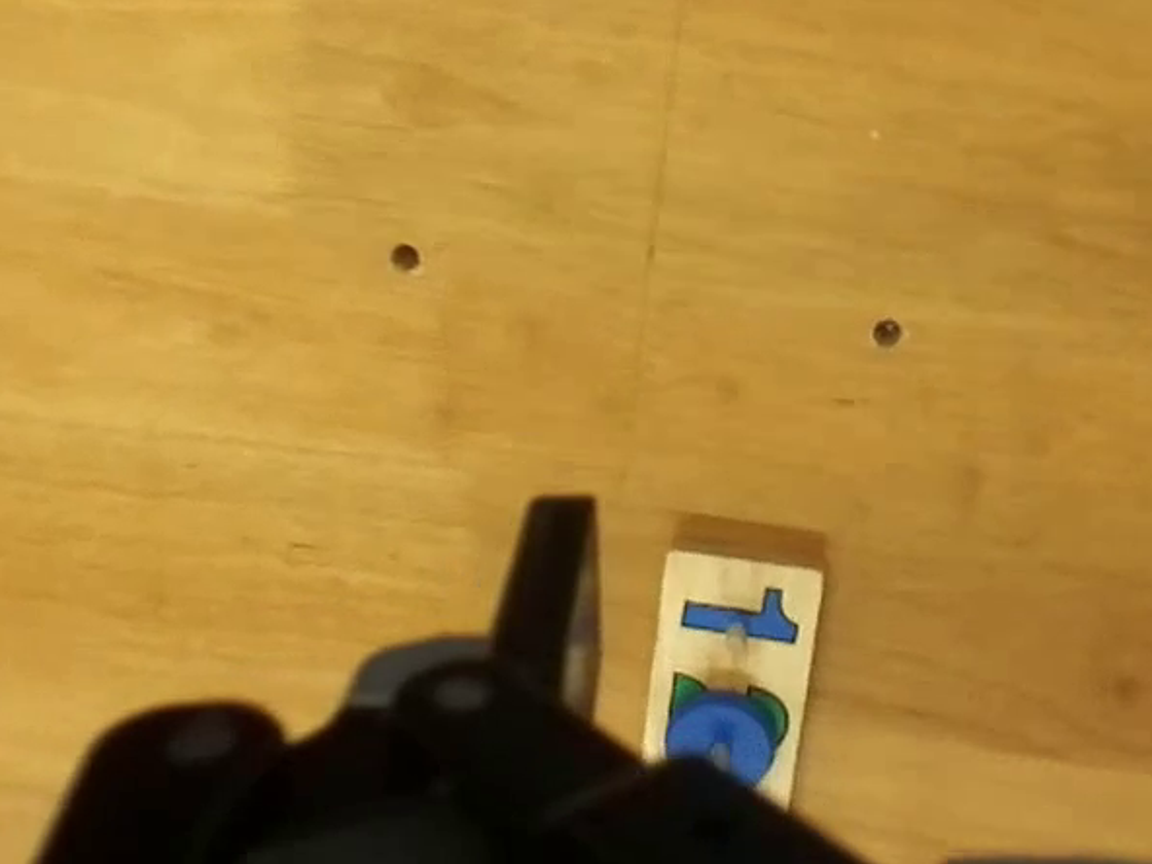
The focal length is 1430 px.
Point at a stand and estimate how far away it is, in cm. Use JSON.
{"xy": [676, 619], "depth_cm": 47.4}
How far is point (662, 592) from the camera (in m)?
0.473
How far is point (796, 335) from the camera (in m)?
0.455
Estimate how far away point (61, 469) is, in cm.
49.2
